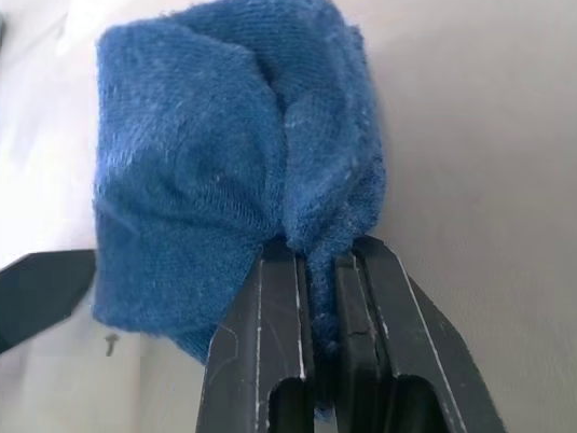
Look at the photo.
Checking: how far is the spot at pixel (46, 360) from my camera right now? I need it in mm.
162 millimetres.
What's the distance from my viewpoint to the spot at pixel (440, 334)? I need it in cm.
6.5 centimetres.
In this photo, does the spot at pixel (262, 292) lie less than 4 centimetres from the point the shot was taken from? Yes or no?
No.
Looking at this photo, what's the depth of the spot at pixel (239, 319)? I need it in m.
0.066 metres.
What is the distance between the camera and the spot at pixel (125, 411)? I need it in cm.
13.0 centimetres.
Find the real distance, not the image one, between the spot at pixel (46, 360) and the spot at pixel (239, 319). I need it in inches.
5.3 inches.
